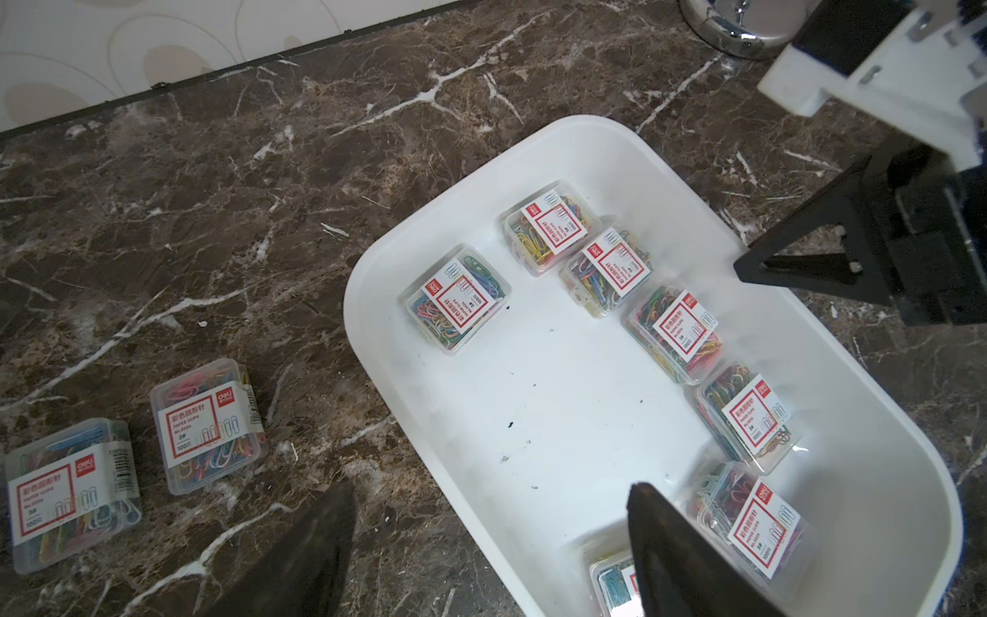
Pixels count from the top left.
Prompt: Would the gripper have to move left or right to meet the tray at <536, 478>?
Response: Right.

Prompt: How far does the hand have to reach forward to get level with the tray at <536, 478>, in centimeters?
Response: Approx. 11.0 centimeters.

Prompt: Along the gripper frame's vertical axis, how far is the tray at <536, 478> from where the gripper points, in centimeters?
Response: 12.9 centimeters down.

